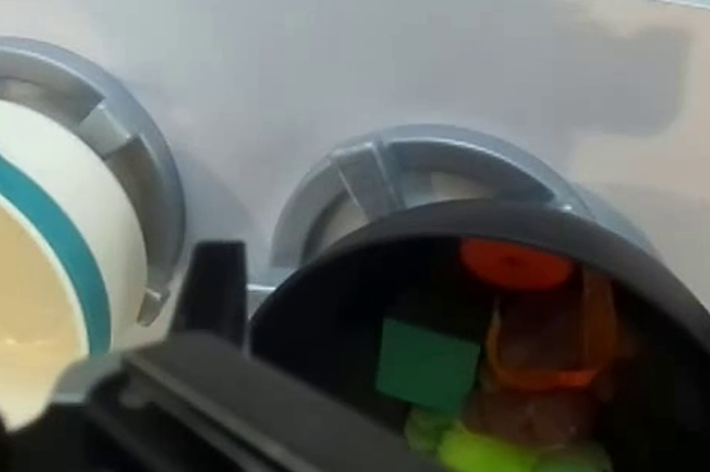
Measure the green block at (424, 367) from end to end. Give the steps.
True size ≈ 3.4 cm
Endpoints: (379, 354), (474, 382)
Size in the image = √((474 - 379)² + (382 - 354)²) = 99 px
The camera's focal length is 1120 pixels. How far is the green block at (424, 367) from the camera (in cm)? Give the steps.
Distance = focal length · true size / size in the image = 1120 · 3.4 / 99 = 38.5 cm
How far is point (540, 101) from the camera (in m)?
0.39
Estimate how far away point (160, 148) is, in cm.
43.1
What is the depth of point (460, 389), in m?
0.38
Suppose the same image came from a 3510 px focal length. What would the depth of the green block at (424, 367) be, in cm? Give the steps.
Distance = focal length · true size / size in the image = 3510 · 3.4 / 99 = 120.5 cm
